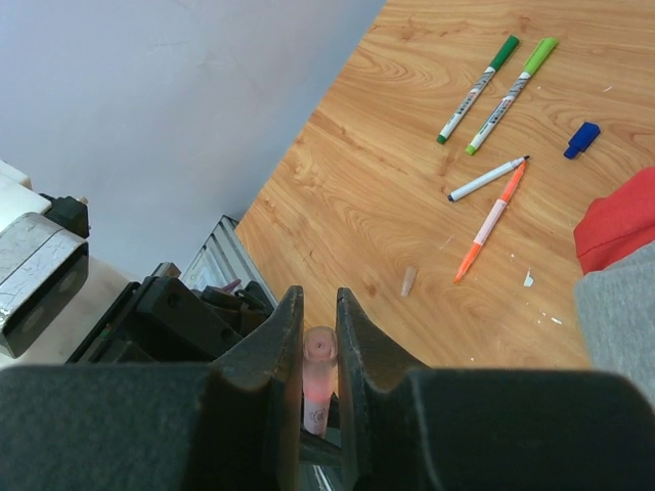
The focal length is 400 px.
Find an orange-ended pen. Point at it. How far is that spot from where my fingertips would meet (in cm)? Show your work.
Where the fingertips would meet: pixel (307, 295), depth ≈ 14.9 cm
Orange-ended pen: pixel (513, 184), depth ≈ 38.6 cm
Ahead = object depth - fingertip depth = 38.6 - 14.9 = 23.7 cm
Right of the fingertips ≈ 19.0 cm
Down from the fingertips ≈ -7.6 cm
Distance = √(ahead² + right² + down²) = √(23.7² + 19.0² + (-7.6)²) = 31.3 cm
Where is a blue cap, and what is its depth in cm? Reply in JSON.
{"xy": [587, 133], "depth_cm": 34.8}
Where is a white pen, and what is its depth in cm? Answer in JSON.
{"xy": [513, 164], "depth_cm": 39.2}
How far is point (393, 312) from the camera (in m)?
0.438
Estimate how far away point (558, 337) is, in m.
0.320
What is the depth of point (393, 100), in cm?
56.2
